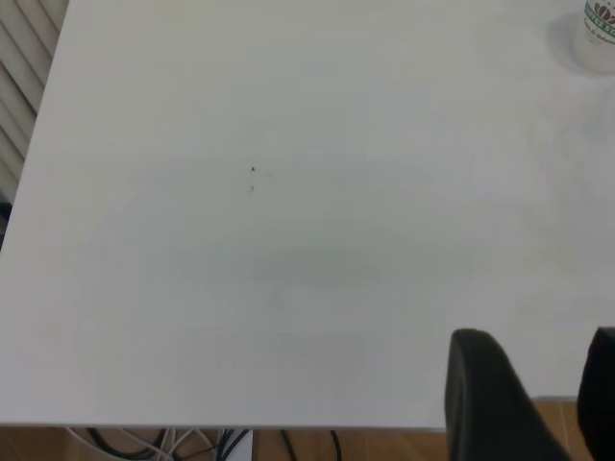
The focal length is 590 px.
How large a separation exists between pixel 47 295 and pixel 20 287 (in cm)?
2.7

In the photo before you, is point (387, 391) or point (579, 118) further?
point (579, 118)

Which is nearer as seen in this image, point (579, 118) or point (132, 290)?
point (132, 290)

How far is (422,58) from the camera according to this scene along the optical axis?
0.63 metres

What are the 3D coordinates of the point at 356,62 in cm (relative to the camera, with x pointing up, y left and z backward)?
(18.8, -4.6, -63.3)

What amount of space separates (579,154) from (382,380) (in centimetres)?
29.8

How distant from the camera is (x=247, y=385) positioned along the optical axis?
0.48m

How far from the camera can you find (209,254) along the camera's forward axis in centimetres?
53.8

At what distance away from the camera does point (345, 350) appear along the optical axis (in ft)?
1.62

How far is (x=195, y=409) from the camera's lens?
0.48 m

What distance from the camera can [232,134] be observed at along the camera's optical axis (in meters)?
0.59

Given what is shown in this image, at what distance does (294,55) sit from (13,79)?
1.452ft

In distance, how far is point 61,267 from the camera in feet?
1.76

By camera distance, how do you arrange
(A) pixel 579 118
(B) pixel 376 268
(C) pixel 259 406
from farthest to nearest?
(A) pixel 579 118 → (B) pixel 376 268 → (C) pixel 259 406

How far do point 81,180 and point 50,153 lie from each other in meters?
0.05

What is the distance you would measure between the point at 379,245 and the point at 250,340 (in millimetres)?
144

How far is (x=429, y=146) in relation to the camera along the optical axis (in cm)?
58.4

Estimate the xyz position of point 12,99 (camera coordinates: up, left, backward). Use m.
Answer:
(0.193, 0.420, -0.827)

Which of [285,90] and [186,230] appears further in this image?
[285,90]

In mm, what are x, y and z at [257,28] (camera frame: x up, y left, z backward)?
(233, 63, -658)

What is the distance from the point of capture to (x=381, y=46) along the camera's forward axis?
64.2 centimetres

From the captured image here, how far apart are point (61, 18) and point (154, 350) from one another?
589mm

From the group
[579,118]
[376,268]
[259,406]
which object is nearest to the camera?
[259,406]
